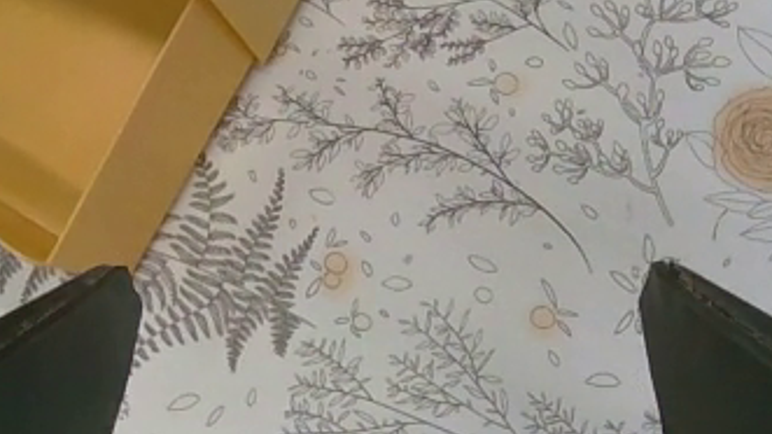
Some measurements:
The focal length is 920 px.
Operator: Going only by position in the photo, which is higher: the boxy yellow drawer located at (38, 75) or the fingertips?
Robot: the boxy yellow drawer located at (38, 75)
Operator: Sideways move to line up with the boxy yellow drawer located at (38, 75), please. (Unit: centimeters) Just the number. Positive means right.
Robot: -15.1
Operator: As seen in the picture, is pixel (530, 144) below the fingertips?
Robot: no
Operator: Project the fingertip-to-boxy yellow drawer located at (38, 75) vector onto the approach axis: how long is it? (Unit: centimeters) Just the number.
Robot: 19.8
